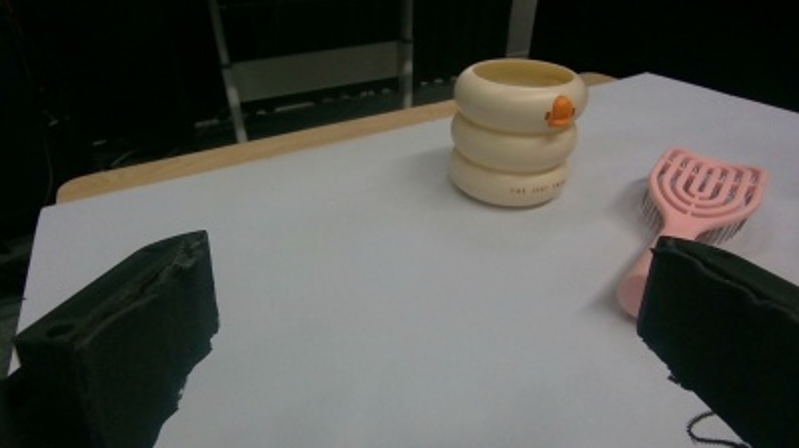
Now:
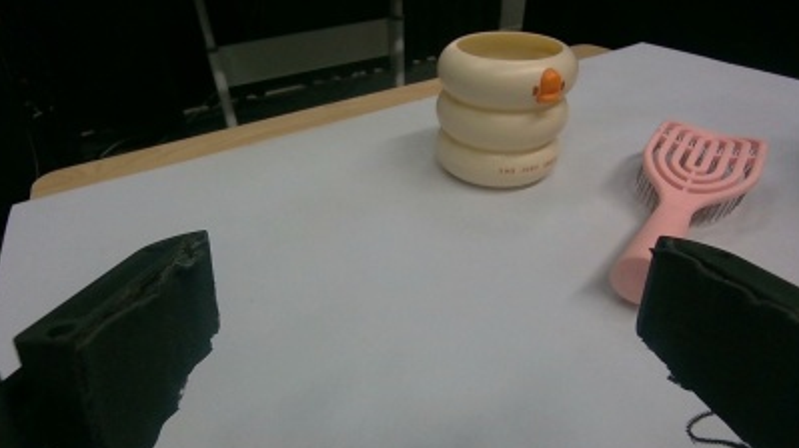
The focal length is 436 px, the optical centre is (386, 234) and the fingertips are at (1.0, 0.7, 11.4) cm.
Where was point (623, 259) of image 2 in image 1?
[629, 276]
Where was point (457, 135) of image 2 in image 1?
[471, 155]
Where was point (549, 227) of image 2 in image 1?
[558, 245]
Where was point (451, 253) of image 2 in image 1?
[463, 267]
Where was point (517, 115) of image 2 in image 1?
[529, 137]
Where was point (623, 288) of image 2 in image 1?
[629, 304]
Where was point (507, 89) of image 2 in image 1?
[520, 113]
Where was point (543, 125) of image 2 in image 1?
[553, 148]
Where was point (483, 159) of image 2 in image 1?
[495, 178]
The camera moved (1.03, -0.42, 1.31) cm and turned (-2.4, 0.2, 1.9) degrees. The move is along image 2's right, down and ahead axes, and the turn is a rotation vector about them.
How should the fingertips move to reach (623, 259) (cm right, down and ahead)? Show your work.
Match in image 1: (629, 276)
Lens distortion: small
Corrected for the turn = (629, 276) rotated by (2.4, -0.2, -1.9) degrees = (627, 250)
Disparity in y = 250 - 259 = -9 px, too small to triangulate
Depth ~ 24.0 cm
Right of the camera = (x - centre x) * depth / focal length = (623 - 386) * 24.0 / 436 = 13.0 cm
Down from the camera = (y - centre y) * depth / focal length = (259 - 234) * 24.0 / 436 = 1.4 cm
Offset = (right, down, depth) - fingertips = (13.0, 1.4, 24.0) - (1.0, 0.7, 11.4) = (12.0, 0.7, 12.6) cm
Would closing now pinch that exact spot? no
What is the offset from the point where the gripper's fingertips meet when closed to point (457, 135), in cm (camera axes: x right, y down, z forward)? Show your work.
Match in image 1: (471, 155)
Lens distortion: small
Corrected for the turn = (471, 155) rotated by (2.4, -0.2, -1.9) degrees = (467, 133)
Disparity in x = 467 - 457 = 10 px
Pixels from centre = 467 - 386 = 81 px
Depth = (focal length * move right - pixels from centre * move ahead) / disparity = (436 * 1.03 - 81 * 1.31) / 10 = (449.08 - 106.11) / 10 = 342.97 / 10 = 34.3 cm
Right of the camera = (x - centre x) * depth / focal length = (457 - 386) * 34.3 / 436 = 5.6 cm
Down from the camera = (y - centre y) * depth / focal length = (135 - 234) * 34.3 / 436 = -7.8 cm
Offset = (right, down, depth) - fingertips = (5.6, -7.8, 34.3) - (1.0, 0.7, 11.4) = (4.6, -8.5, 22.9) cm
Would closing now pinch that exact spot? no
